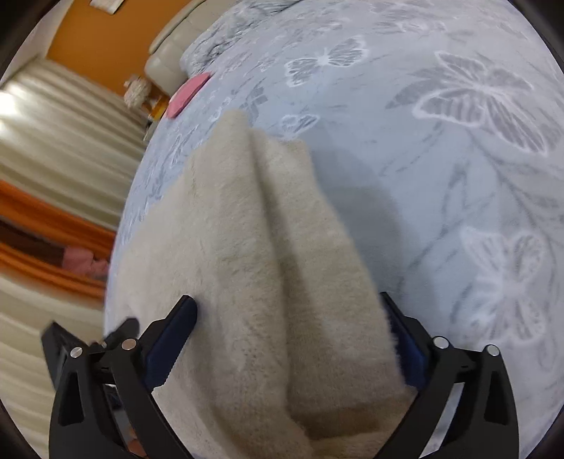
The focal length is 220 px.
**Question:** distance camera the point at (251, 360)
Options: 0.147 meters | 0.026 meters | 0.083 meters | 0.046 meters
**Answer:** 0.083 meters

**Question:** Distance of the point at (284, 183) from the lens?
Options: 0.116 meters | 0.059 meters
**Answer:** 0.116 meters

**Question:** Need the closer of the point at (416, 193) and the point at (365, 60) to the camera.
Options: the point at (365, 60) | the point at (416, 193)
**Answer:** the point at (416, 193)

